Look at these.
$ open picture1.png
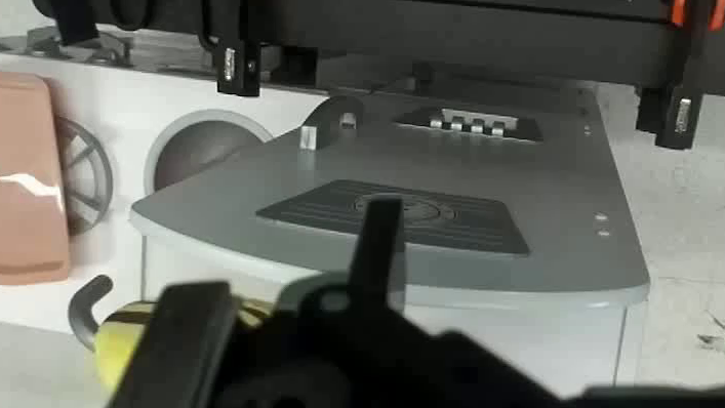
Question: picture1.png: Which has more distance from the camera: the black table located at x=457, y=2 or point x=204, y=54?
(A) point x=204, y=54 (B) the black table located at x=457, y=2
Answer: A

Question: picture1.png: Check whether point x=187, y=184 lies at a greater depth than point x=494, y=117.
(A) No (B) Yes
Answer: A

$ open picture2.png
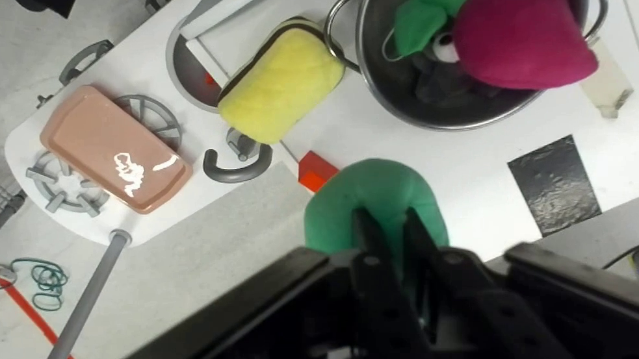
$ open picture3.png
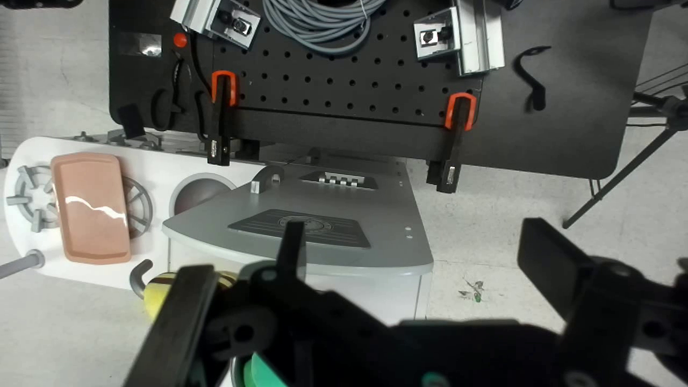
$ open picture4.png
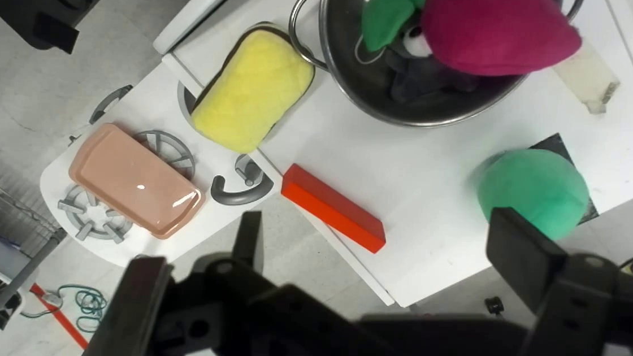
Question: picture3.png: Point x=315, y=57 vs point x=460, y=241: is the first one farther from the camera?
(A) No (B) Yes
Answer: A

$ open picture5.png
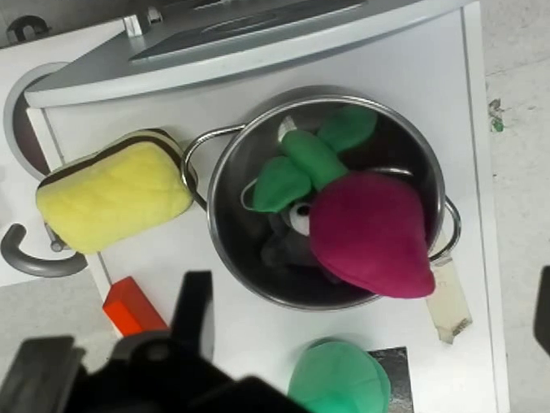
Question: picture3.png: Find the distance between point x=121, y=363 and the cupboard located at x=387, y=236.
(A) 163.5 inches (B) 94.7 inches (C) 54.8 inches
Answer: C

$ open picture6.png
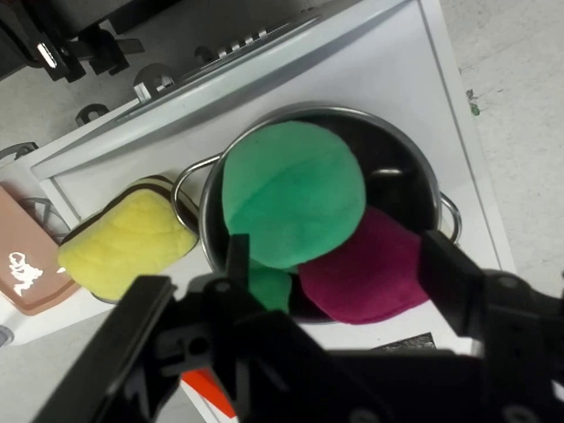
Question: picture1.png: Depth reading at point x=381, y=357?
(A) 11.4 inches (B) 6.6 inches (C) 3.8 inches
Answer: C

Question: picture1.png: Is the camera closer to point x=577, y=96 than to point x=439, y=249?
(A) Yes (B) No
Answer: B

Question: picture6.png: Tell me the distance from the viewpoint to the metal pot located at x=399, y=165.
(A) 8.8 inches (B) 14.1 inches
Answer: A

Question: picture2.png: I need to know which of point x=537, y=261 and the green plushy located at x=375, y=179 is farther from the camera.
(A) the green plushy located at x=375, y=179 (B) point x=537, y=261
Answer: A

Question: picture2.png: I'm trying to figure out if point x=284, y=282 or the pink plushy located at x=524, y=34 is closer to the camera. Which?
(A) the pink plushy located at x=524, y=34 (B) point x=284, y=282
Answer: B

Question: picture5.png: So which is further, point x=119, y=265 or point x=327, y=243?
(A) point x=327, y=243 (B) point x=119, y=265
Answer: B

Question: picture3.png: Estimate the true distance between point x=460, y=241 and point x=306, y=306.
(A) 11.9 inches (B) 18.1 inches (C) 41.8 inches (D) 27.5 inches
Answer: C

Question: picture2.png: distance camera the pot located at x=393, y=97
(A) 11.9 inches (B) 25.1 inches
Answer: A

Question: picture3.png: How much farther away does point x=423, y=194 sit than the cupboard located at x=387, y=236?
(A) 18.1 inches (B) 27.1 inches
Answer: B

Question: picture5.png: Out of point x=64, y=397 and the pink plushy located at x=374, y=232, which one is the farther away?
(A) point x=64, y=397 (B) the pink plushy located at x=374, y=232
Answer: B

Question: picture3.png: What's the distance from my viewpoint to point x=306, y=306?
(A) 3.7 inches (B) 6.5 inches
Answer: A

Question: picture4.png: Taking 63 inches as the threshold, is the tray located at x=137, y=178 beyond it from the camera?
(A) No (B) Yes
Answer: A

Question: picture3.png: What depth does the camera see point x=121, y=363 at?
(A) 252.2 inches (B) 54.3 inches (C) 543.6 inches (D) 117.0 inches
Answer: B

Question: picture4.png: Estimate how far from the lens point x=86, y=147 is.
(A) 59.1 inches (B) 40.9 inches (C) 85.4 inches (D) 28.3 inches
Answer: D

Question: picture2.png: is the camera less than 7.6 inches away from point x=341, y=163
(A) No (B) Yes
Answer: A

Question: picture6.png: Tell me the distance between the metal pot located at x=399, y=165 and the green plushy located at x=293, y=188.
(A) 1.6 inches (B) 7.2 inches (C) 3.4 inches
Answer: C

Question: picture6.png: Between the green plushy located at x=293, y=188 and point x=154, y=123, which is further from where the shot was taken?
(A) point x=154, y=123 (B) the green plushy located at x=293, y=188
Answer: A

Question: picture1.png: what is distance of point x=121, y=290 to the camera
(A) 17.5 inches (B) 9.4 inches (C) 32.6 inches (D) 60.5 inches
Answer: C

